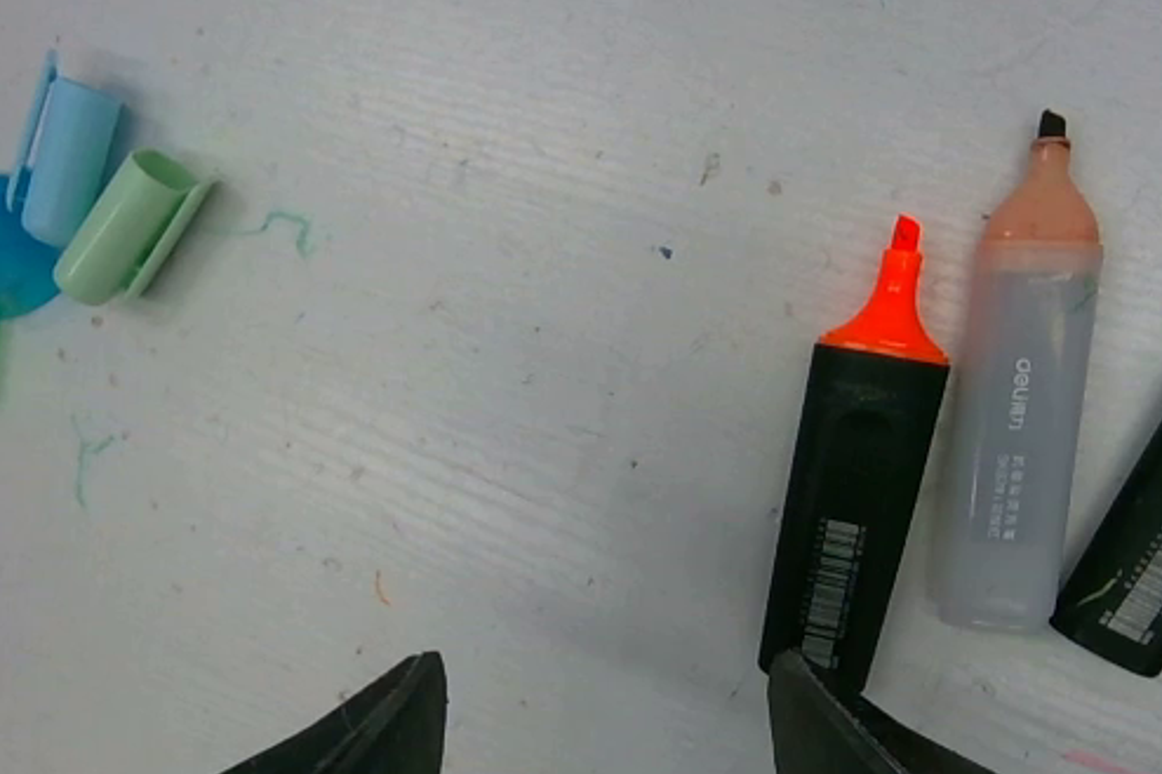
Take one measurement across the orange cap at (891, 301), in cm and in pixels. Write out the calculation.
Actual span ≈ 2.8 cm
Edge pixels: (882, 355), (907, 216)
Span in the image = √((907 − 882)² + (355 − 216)²) = 141 px
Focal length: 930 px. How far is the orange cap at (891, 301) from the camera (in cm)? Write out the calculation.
Distance = focal length × actual span ÷ span in the image = 930 × 2.8 ÷ 141 = 18.5 cm
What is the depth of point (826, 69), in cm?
19.3
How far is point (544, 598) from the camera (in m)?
0.226
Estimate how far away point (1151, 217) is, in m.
0.181
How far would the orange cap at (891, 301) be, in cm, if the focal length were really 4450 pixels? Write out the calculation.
Distance = focal length × actual span ÷ span in the image = 4450 × 2.8 ÷ 141 = 88.4 cm
